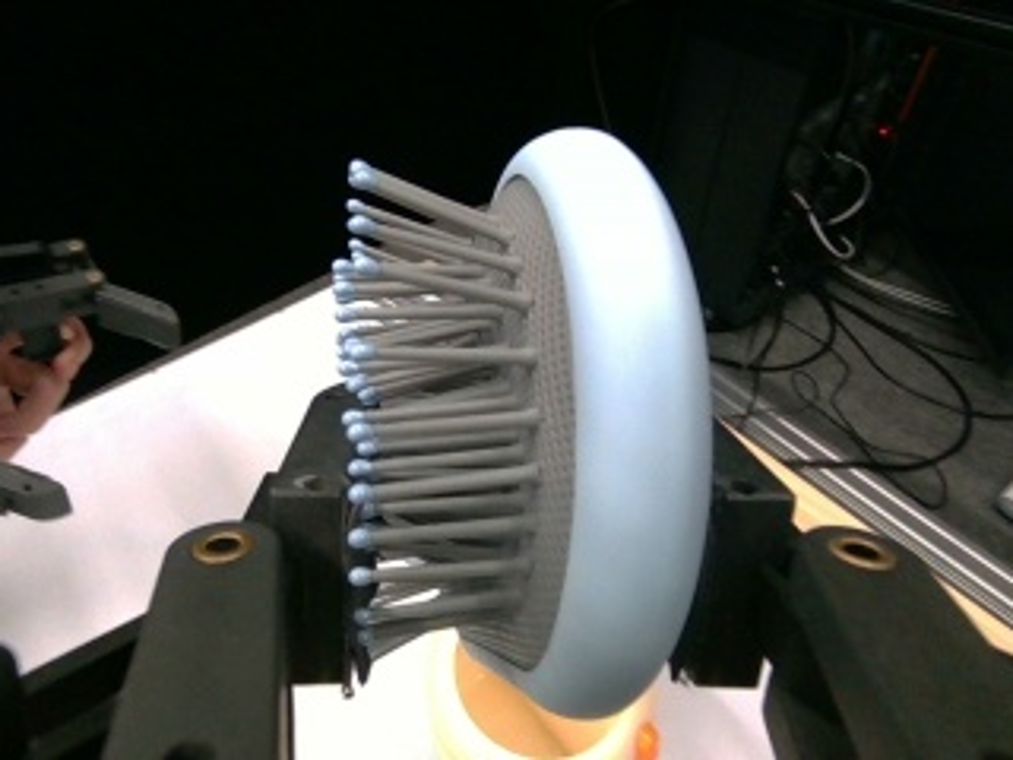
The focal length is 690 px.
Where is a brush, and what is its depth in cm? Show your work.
Pixel: (527, 368)
Opposite edges: (348, 435), (711, 415)
Apparent size = √((711 - 348)² + (435 - 415)²) = 364 px
True size ≈ 3.9 cm
Distance from the camera = focal length × true size / apparent size = 690 × 3.9 / 364 = 7.4 cm
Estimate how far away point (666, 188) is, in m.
1.422
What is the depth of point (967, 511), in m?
1.220
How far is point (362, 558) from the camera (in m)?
0.078
